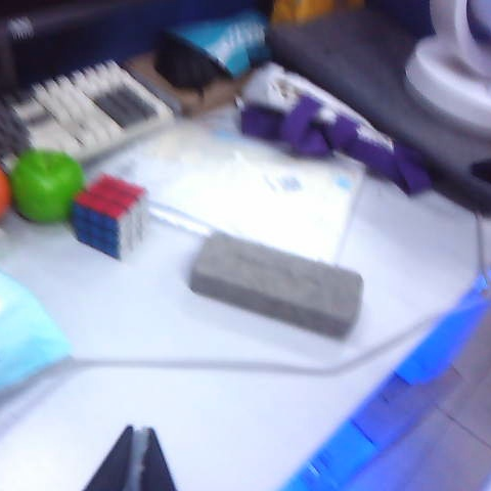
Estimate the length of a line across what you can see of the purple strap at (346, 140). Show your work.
Real span ≈ 25.4 cm
Endpoints: (250, 105), (426, 170)
Span in the image = √((426 - 250)² + (170 - 105)²) = 188 px
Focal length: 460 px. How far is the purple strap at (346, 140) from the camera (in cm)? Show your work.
Distance from the camera = focal length · real span / span in the image = 460 · 25.4 / 188 = 62.1 cm
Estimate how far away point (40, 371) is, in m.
0.393
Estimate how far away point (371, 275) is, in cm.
48.7
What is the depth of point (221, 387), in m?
0.391
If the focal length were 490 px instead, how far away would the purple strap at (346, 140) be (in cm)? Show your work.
Distance from the camera = focal length · real span / span in the image = 490 · 25.4 / 188 = 66.2 cm
